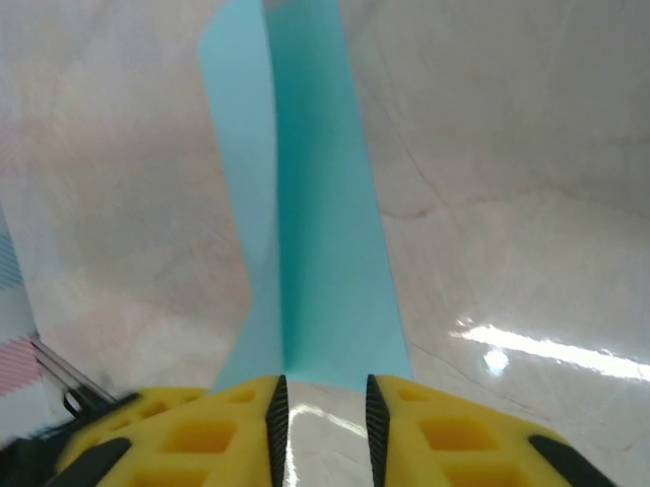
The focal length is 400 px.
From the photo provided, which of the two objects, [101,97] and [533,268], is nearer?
[533,268]

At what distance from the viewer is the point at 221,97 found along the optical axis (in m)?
0.22

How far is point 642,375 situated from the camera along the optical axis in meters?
0.12

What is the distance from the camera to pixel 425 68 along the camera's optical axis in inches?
5.65

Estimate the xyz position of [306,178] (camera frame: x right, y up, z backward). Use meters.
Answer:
(-0.007, 0.032, -0.192)

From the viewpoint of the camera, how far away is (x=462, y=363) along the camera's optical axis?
0.535ft

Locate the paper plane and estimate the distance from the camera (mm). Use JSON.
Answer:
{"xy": [315, 203], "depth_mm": 193}

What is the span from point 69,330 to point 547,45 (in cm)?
58.2

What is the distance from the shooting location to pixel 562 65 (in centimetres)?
11.8

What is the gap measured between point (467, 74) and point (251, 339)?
0.19m

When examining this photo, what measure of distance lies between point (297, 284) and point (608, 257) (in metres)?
0.14

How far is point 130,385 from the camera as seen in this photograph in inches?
16.43

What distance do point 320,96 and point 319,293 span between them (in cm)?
9.5

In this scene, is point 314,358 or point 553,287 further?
point 314,358

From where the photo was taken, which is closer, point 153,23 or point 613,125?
point 613,125

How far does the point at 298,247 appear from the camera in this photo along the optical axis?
0.21 metres

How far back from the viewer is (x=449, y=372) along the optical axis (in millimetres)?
168

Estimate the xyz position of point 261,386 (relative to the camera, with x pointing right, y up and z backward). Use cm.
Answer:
(-1.2, -2.9, -8.3)
